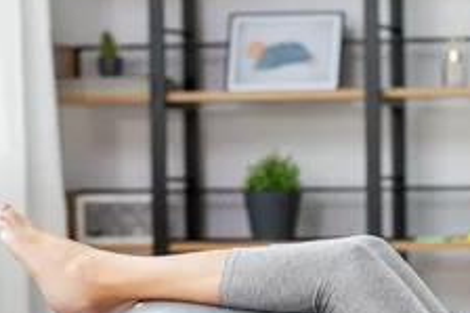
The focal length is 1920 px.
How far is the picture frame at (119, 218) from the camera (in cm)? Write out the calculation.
Endpoints: (71, 218), (182, 218)
Physical size ≈ 33.0 cm
Apparent size = 182 − 71 = 111 px
Distance = focal length × physical size ÷ apparent size = 1920 × 33.0 ÷ 111 = 570.8 cm
